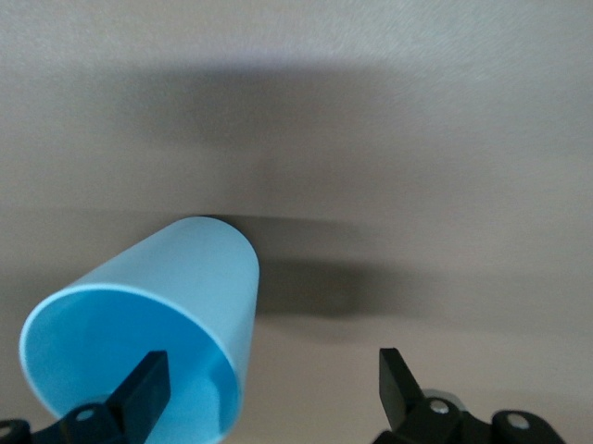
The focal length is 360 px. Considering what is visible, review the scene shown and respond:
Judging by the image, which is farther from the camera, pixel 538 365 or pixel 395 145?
pixel 538 365

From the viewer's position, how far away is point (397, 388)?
12.1cm

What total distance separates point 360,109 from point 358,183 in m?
0.035

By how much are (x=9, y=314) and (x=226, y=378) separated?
0.176m

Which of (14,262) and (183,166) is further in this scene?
(14,262)

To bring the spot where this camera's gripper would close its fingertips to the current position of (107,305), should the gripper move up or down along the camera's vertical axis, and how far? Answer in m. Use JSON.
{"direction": "up", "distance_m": 0.021}

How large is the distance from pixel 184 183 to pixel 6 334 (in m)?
0.172

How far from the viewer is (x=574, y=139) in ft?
0.522

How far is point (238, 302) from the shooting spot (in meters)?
0.145

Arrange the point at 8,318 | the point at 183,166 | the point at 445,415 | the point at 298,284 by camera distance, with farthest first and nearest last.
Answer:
the point at 8,318 → the point at 298,284 → the point at 183,166 → the point at 445,415

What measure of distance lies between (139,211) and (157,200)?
0.013m

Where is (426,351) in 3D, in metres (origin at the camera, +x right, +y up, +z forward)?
(0.075, -0.075, 0.210)

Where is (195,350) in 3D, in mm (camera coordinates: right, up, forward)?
(-51, -63, 177)

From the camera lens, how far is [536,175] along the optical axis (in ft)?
0.547

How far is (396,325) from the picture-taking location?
0.205 meters

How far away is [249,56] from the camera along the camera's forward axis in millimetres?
159

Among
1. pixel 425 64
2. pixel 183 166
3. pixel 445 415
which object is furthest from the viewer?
pixel 183 166

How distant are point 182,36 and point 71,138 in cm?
7.8

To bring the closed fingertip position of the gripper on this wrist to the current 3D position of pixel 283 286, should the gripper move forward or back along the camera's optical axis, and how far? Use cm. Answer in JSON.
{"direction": "forward", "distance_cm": 3.9}

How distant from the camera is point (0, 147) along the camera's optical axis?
186mm

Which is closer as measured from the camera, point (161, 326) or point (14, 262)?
point (161, 326)

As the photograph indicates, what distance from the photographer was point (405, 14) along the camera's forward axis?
0.147m

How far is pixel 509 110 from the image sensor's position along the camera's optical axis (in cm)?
15.7

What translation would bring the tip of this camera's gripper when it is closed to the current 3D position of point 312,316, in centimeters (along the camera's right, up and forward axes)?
(1.9, 0.5, 4.5)

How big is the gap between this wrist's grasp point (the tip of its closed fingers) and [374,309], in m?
0.067

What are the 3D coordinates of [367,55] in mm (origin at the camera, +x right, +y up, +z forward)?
(30, 73, 154)

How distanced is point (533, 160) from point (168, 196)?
0.179 meters
